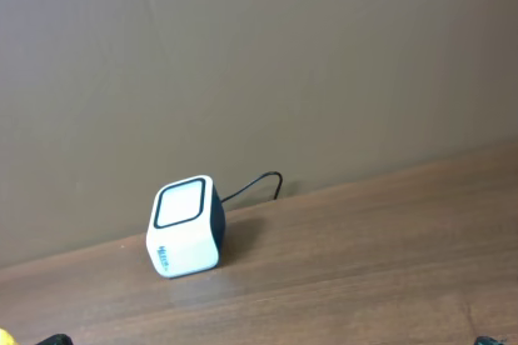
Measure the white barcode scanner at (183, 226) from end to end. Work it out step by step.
Physical size ~ 10.4 cm
Edge pixels: (147, 235), (224, 217)
Apparent size = sqrt((224 - 147)**2 + (235 - 217)**2) = 79 px
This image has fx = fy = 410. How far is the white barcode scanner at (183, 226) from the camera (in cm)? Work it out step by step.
Distance from the camera = focal length * physical size / apparent size = 410 * 10.4 / 79 = 54.0 cm
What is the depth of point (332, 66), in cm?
56.4
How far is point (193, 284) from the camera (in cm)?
50.2
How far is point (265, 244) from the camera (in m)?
0.531
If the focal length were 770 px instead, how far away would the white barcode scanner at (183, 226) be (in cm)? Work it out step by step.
Distance from the camera = focal length * physical size / apparent size = 770 * 10.4 / 79 = 101.4 cm
